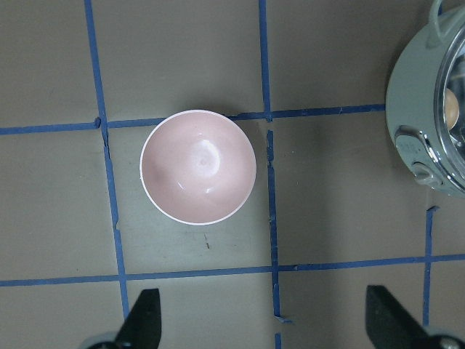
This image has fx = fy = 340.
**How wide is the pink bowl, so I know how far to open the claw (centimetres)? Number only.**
15.1

